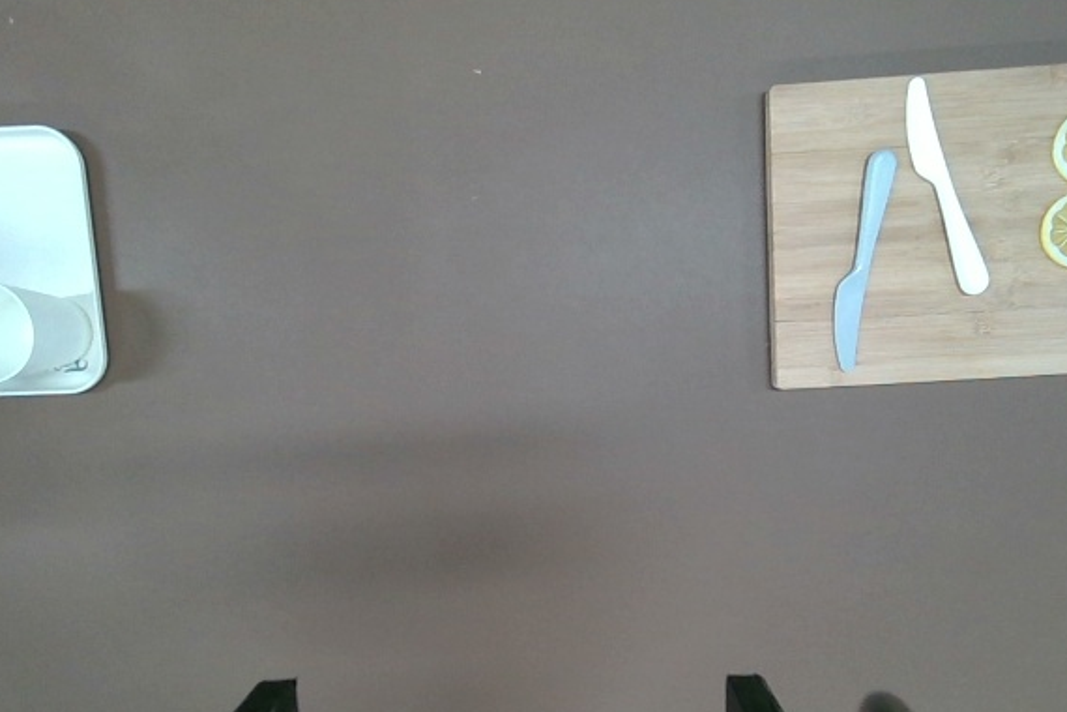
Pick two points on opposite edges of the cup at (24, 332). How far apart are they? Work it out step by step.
Physical size ≈ 6.6 cm
Opposite edges: (24, 289), (24, 375)
Size in pixels = 375 − 289 = 86 px
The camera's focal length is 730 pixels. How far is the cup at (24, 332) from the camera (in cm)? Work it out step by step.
Depth = focal length × physical size ÷ size in pixels = 730 × 6.6 ÷ 86 = 56.0 cm
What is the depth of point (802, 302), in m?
0.586
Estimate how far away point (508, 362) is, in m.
0.610
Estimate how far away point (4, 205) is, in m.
0.605
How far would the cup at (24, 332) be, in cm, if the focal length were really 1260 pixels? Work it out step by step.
Depth = focal length × physical size ÷ size in pixels = 1260 × 6.6 ÷ 86 = 96.7 cm
